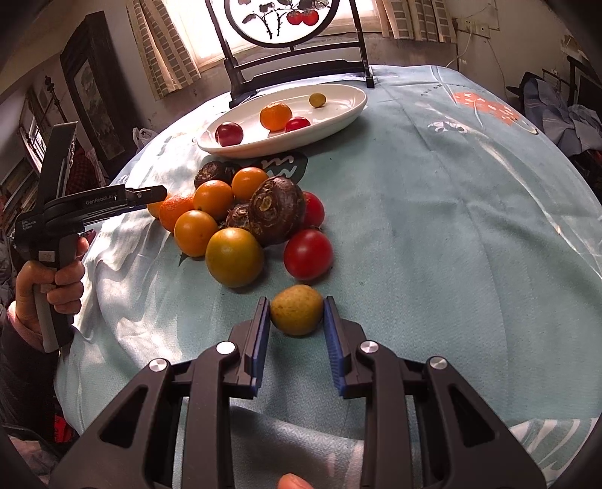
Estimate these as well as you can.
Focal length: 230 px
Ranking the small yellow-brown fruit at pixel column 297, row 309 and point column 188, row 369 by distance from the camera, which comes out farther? small yellow-brown fruit at pixel column 297, row 309
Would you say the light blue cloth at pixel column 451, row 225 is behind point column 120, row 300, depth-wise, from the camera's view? no
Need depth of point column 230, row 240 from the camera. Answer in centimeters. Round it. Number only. 14
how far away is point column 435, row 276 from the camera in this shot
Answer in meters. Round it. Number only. 0.12
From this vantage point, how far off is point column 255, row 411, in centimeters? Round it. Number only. 10
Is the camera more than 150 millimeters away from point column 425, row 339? no
